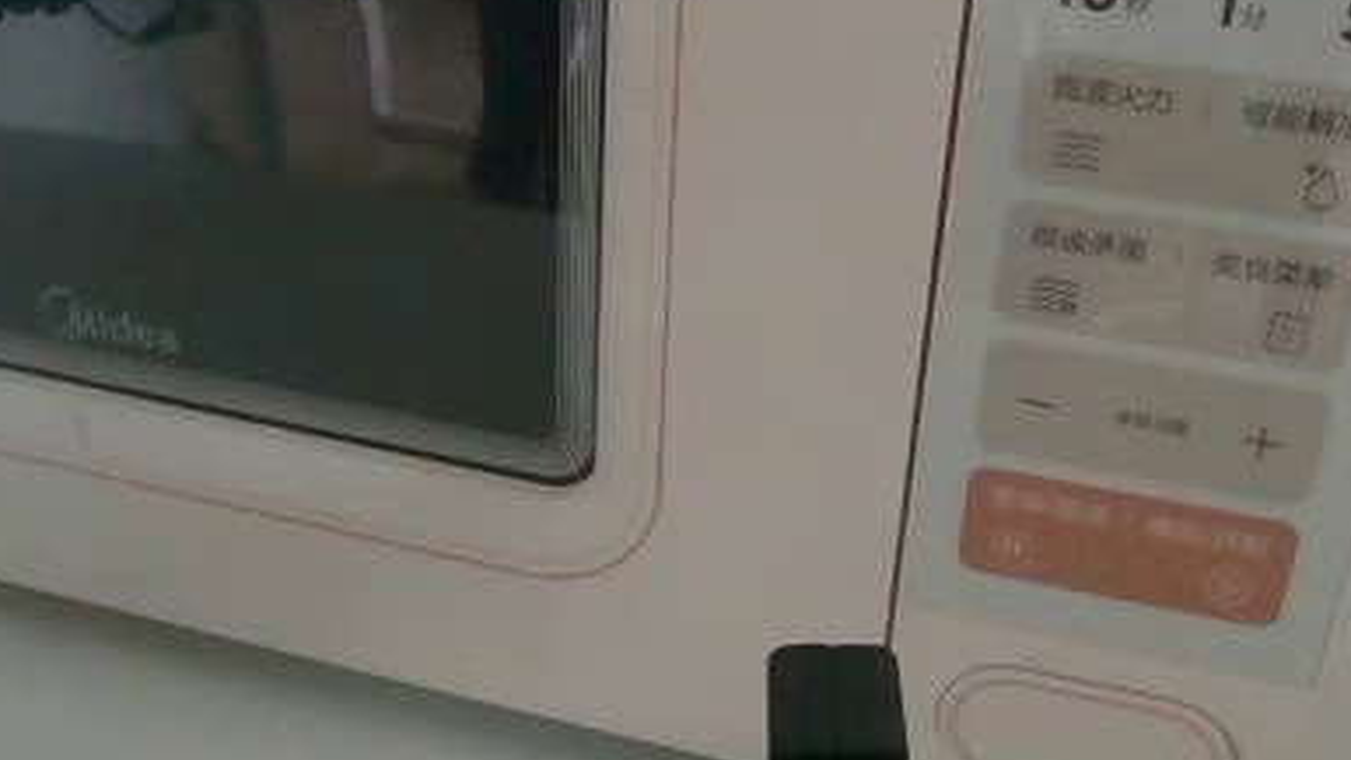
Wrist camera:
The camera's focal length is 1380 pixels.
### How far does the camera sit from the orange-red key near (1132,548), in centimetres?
About 25.0 cm from the camera.

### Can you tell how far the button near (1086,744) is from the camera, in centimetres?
I'd say 26.7 cm.

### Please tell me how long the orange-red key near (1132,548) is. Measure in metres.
Looks like 0.059 m.

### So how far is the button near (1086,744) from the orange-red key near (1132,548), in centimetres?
About 4.6 cm apart.

